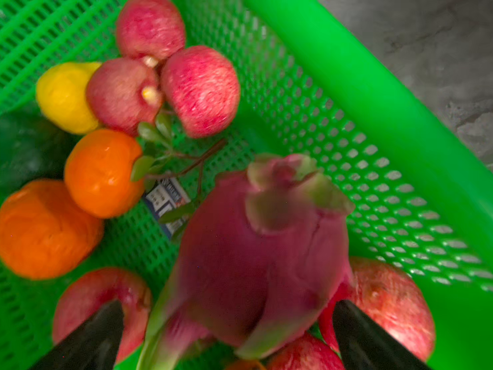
- How far does the camera sit from the dragon fruit @ column 262, row 268?
- ~9.1 cm.
- left/right + up/down from the gripper axis to the dragon fruit @ column 262, row 268
- Right: 1.4 cm and up: 1.9 cm.
